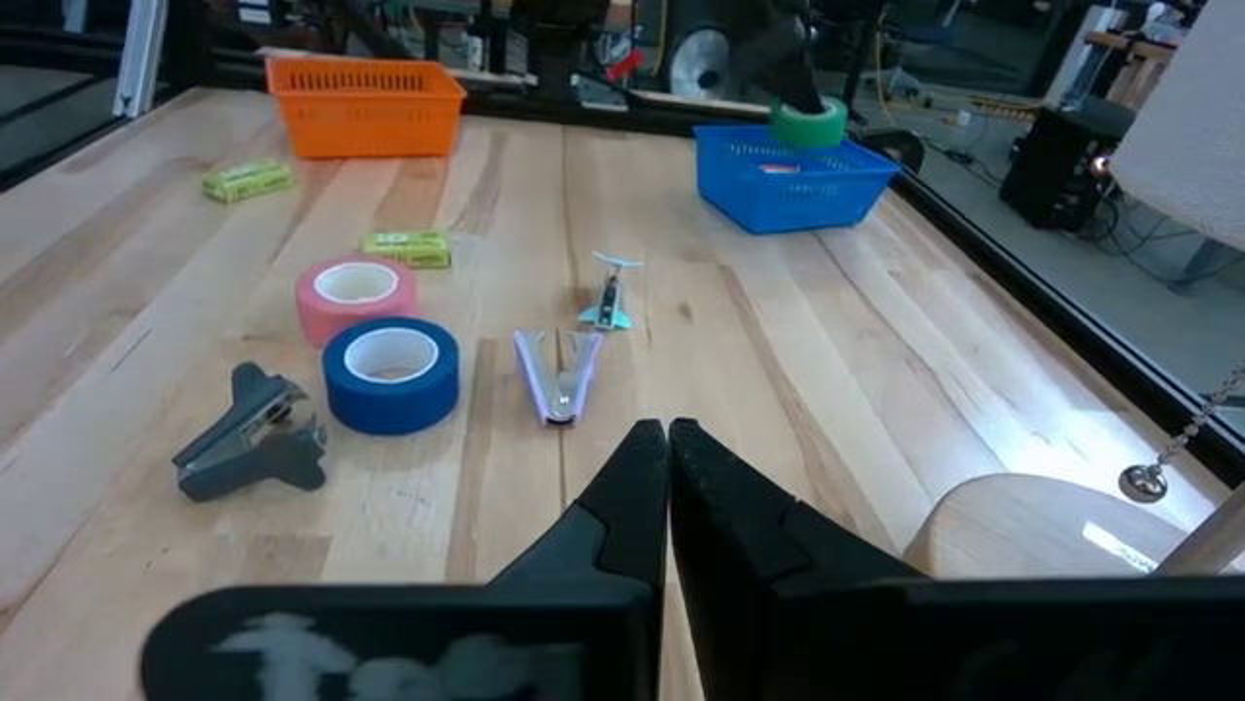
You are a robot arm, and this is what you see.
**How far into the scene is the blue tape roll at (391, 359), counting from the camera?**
Somewhere near 0.297 metres.

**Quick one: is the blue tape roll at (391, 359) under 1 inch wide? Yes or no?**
no

